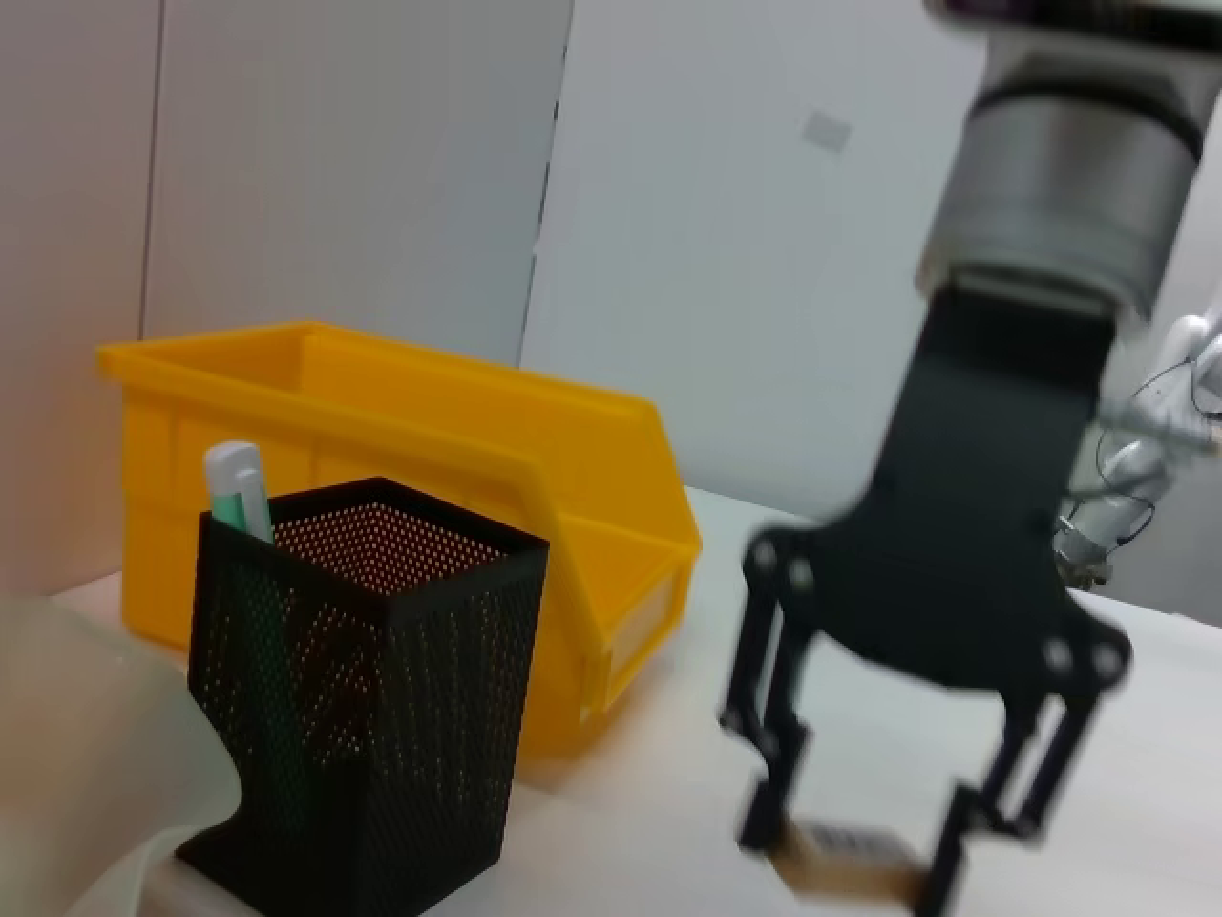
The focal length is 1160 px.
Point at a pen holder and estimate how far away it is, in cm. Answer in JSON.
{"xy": [358, 677], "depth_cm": 29.7}
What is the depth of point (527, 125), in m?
0.815
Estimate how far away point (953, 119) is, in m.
0.772
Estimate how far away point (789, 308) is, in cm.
82.8
